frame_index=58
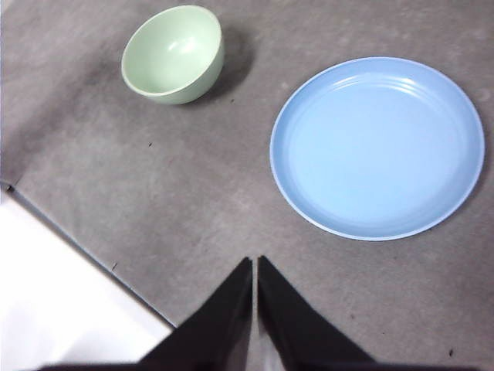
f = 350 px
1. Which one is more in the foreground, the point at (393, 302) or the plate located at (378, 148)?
The point at (393, 302)
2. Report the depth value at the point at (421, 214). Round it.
About 33 cm
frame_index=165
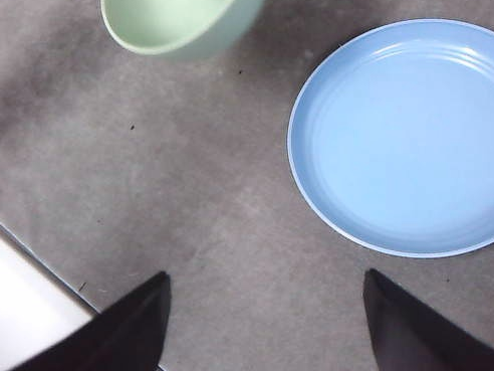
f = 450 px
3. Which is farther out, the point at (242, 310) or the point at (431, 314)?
The point at (242, 310)
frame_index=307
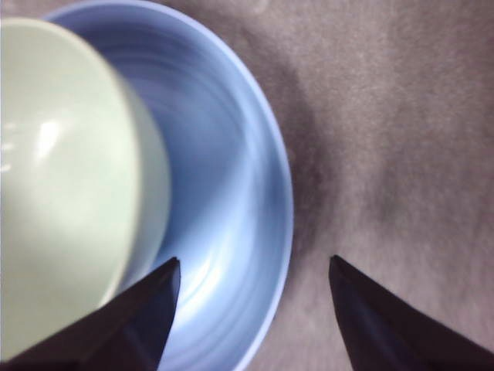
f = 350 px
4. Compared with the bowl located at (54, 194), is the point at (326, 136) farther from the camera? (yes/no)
No
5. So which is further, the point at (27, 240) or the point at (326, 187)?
The point at (27, 240)
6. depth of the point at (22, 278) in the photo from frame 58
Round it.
About 44 cm
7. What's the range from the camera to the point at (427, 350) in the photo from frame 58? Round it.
About 30 cm
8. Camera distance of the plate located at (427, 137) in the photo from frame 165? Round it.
About 36 cm
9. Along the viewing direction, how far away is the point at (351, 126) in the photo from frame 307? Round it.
About 16 cm
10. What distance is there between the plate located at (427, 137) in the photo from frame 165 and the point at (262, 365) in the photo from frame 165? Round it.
About 22 cm
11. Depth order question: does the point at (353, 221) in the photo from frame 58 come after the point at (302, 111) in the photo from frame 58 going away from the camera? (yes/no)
No
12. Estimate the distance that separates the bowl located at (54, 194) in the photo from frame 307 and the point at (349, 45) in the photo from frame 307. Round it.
About 17 cm
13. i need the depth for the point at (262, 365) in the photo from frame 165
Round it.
About 34 cm
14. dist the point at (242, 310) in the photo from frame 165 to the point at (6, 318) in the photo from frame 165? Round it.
About 23 cm
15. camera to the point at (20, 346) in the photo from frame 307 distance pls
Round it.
About 15 cm
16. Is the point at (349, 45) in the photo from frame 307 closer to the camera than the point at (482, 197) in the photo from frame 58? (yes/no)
Yes
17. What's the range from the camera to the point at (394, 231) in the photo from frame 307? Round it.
About 15 cm
